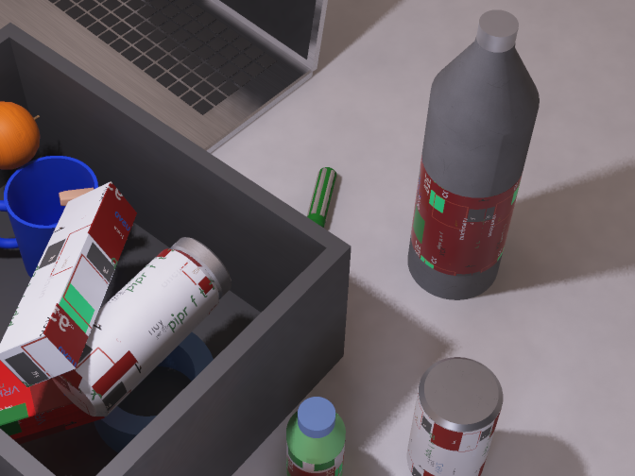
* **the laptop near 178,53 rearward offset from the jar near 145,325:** 0.38 m
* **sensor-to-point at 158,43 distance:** 1.28 m
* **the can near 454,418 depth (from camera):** 0.89 m
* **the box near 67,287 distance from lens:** 0.87 m
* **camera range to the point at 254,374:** 0.90 m
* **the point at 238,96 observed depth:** 1.24 m
